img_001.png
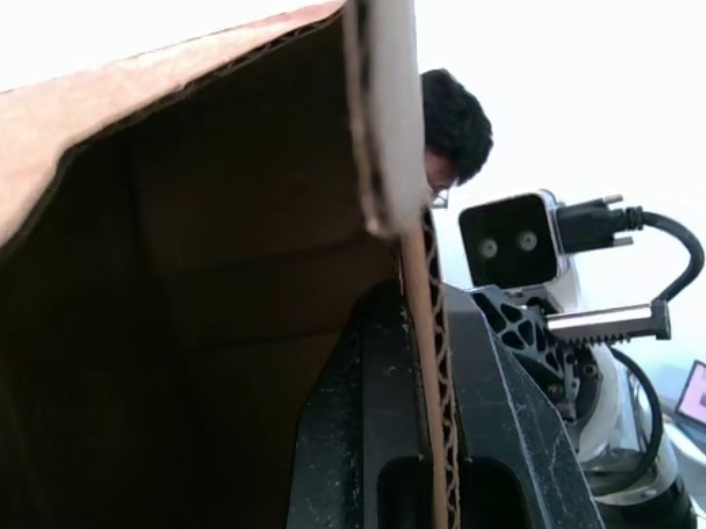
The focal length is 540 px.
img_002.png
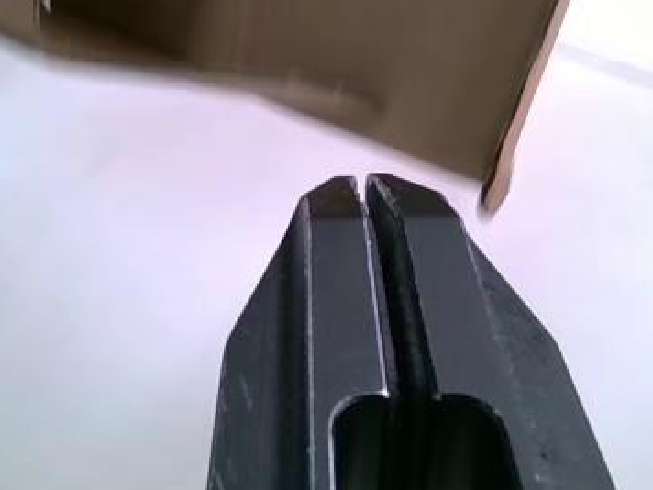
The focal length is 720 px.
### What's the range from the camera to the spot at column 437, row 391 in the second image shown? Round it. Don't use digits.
six centimetres

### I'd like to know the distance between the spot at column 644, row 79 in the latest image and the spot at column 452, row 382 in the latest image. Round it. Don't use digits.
twenty-five centimetres

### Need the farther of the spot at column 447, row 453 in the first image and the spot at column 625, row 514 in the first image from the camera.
the spot at column 625, row 514 in the first image

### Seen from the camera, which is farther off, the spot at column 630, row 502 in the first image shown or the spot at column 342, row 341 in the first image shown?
the spot at column 630, row 502 in the first image shown

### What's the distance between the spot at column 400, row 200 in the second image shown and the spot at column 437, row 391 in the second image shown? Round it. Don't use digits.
three centimetres

